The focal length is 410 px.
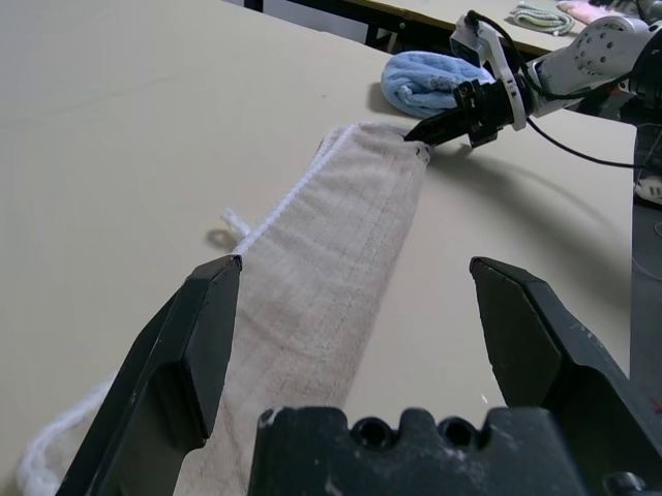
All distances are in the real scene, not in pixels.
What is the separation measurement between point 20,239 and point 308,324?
0.216 m

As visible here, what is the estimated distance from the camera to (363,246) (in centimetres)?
32.3

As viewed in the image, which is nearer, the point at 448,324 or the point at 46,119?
the point at 448,324

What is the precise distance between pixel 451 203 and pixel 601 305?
0.498 feet

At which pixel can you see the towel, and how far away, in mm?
(341, 269), 301 mm

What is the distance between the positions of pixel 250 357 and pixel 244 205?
0.152 metres

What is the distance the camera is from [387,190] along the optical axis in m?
0.391

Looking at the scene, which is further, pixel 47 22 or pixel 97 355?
pixel 47 22

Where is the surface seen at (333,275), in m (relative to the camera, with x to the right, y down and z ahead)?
(0.002, 0.018, 0.296)

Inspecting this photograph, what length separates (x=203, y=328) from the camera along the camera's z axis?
91 mm

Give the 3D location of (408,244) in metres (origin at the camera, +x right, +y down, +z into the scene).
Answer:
(0.063, -0.005, 0.339)

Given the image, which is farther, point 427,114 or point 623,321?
point 427,114

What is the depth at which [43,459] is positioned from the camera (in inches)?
7.58

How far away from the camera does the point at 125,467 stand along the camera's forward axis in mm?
64

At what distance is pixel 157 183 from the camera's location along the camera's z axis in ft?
1.174

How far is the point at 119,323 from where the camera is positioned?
25.1cm

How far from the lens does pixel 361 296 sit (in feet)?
0.940
